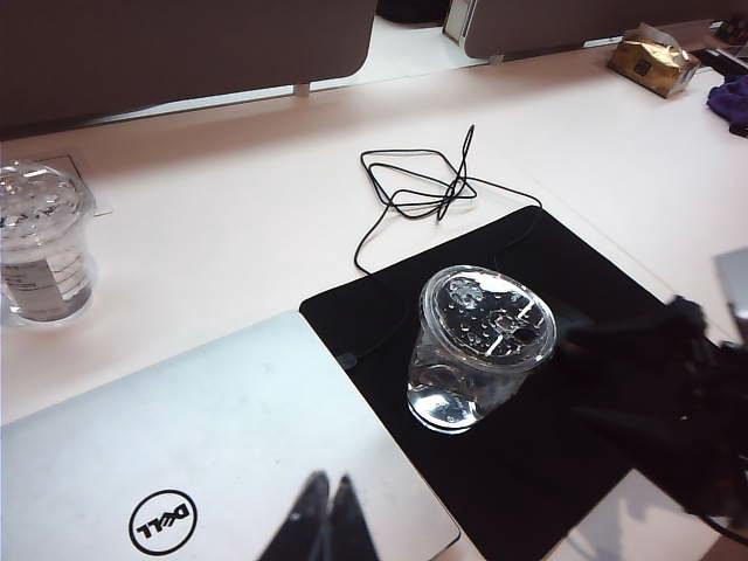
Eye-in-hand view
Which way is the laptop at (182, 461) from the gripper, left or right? Left
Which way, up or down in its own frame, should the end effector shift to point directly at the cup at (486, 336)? Down
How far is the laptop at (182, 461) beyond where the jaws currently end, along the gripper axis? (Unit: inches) 7.7 in
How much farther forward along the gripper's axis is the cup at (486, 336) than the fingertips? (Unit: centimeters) 23.1 cm
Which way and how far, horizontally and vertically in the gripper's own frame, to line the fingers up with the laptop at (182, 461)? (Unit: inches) 5.1 in left and 8.1 in down
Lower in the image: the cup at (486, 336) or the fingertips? The fingertips
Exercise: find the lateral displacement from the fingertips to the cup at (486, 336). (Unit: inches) 3.0 in right
